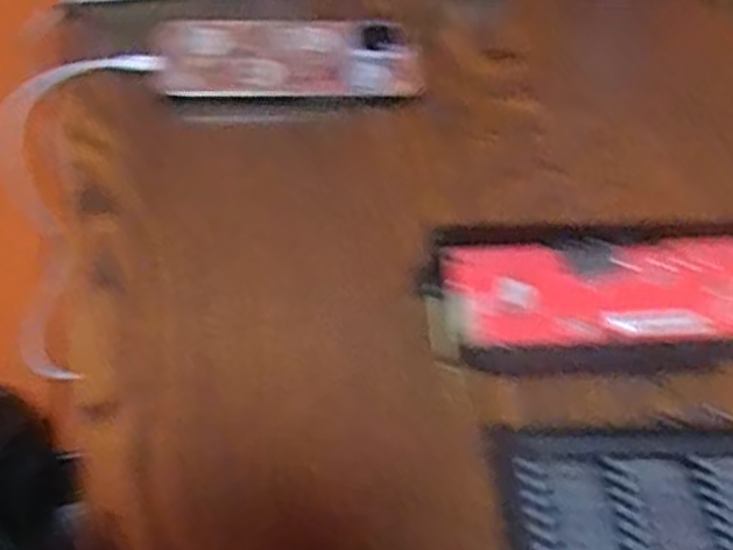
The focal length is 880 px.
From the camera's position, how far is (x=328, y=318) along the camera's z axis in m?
0.39

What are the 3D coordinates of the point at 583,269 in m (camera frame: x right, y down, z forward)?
(0.089, -0.002, 0.362)

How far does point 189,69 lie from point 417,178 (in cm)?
14.8

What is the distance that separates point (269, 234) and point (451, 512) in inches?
6.32

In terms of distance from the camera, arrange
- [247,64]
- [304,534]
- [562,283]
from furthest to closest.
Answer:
[247,64] → [562,283] → [304,534]

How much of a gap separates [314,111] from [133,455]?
0.23 meters

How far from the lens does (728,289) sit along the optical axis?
1.205ft

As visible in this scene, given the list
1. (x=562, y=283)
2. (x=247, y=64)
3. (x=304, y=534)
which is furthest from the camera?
(x=247, y=64)

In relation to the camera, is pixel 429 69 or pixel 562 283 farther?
pixel 429 69

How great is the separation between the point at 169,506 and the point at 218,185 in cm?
17.8

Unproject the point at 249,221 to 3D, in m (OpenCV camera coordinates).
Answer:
(-0.057, -0.026, 0.427)

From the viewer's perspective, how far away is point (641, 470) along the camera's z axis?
337 mm

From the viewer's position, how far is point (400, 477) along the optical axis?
0.34 metres

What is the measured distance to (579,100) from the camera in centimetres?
50.9

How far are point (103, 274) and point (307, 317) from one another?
99mm

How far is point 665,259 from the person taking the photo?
36.7 cm

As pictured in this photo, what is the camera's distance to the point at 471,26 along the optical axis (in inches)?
21.37

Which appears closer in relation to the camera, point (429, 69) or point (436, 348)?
point (436, 348)

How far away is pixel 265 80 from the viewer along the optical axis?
488mm

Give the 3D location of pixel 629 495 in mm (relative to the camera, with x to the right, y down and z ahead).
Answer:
(98, 82, 328)

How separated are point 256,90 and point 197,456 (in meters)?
0.23

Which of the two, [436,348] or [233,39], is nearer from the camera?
[436,348]

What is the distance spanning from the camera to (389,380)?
37.0cm
